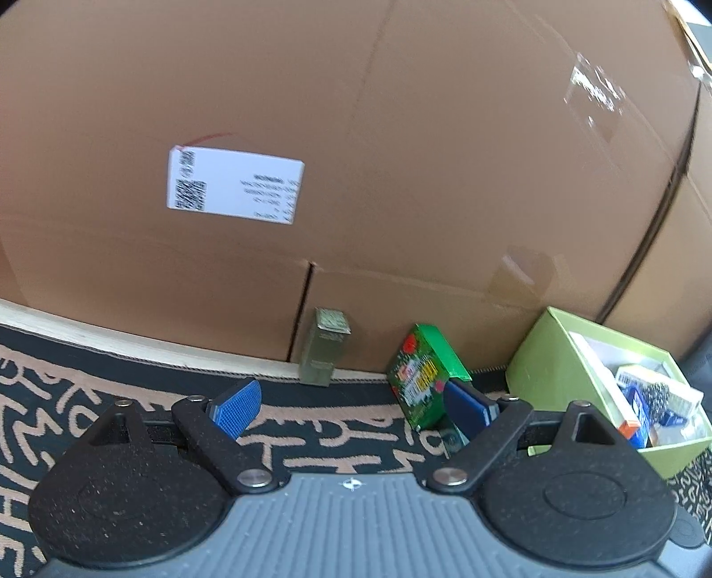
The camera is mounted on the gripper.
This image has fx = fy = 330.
Pixel (473, 42) and pixel (596, 213): which one is nearer to the camera? Use a full sentence.
Answer:
Pixel (473, 42) and pixel (596, 213) differ in depth, and the closer of them is pixel (473, 42).
pixel (326, 29) vs pixel (383, 87), which is further away
Use a full sentence.
Answer:
Between pixel (326, 29) and pixel (383, 87), the one lying at greater depth is pixel (383, 87).
Is pixel (407, 258) farther from the camera than pixel (497, 124), or is it the other way around? Use a full sentence.
Answer:
Seen from the camera, of pixel (407, 258) and pixel (497, 124) the further one is pixel (407, 258).
distance from pixel (407, 258) to pixel (383, 87)? Use a full sentence.
Answer:
Between pixel (407, 258) and pixel (383, 87), the distance is 11.7 cm.
How far is pixel (480, 195) from me, looking through this camera? Use a full sentence.
Answer:
The camera sees pixel (480, 195) at a depth of 20.6 cm.
